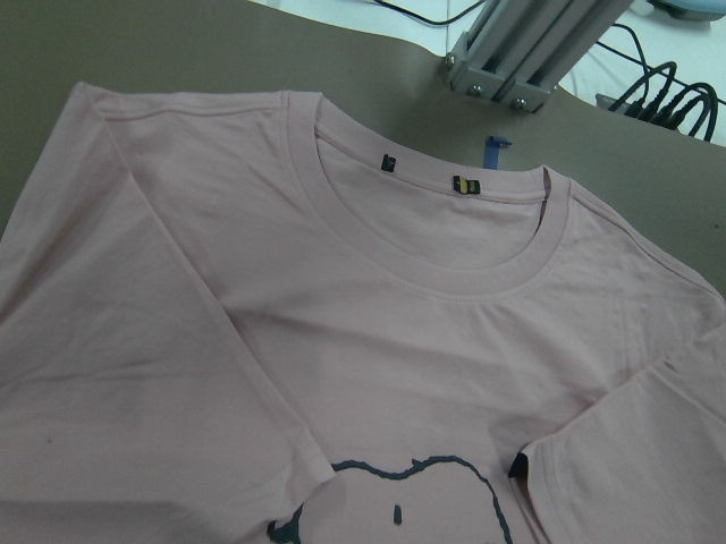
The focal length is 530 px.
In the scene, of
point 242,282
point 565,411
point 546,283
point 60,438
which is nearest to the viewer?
point 60,438

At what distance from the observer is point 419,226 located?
12.21 inches

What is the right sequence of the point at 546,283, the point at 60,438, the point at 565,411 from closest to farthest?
the point at 60,438
the point at 565,411
the point at 546,283

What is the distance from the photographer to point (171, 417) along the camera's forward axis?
23.7 cm

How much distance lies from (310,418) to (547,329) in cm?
15.0

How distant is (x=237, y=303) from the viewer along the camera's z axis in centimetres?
26.4

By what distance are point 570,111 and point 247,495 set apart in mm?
328

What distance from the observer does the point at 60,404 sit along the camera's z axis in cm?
22.7

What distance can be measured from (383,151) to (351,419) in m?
0.161

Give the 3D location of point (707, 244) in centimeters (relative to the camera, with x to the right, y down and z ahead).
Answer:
(24.4, -2.2, 37.4)

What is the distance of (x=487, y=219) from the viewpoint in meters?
0.325

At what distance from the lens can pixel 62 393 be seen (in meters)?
0.229

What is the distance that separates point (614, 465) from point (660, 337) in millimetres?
92

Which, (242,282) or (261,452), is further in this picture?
(242,282)

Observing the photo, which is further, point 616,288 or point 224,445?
point 616,288

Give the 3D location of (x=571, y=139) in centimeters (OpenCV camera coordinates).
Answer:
(14.6, -9.5, 37.0)

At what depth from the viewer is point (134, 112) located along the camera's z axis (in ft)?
0.933

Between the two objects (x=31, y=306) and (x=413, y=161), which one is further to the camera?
(x=413, y=161)

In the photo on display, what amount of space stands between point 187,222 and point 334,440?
0.132 meters

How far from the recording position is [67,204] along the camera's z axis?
10.14 inches

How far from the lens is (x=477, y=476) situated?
0.268 meters

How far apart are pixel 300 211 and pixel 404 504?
160 mm

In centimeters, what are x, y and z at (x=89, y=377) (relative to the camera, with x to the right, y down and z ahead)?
(-12.2, 4.6, 23.4)
